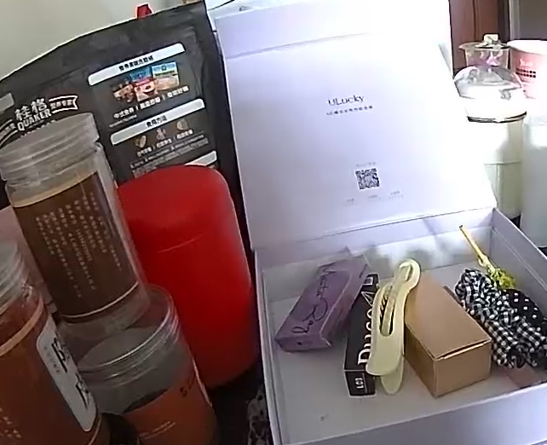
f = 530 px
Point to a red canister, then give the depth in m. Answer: (186, 263), 0.346 m
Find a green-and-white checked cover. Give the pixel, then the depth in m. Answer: not in view
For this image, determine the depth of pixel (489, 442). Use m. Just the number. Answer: 0.269
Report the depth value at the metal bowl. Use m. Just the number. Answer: can't see any metal bowl
